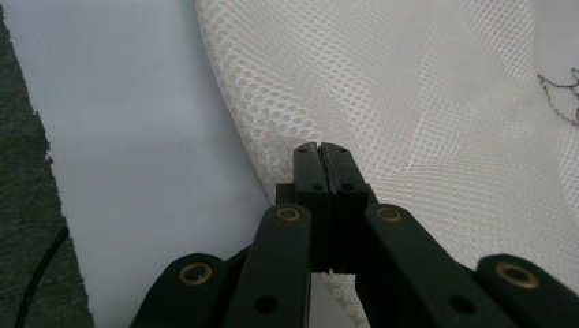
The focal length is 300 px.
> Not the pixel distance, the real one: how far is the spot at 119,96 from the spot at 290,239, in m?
0.099 metres
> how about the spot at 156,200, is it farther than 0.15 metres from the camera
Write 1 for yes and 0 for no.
0
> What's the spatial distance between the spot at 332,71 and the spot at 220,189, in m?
0.098 metres
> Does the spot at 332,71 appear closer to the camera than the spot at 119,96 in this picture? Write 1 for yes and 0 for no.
0
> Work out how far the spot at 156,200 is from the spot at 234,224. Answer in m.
0.033 metres
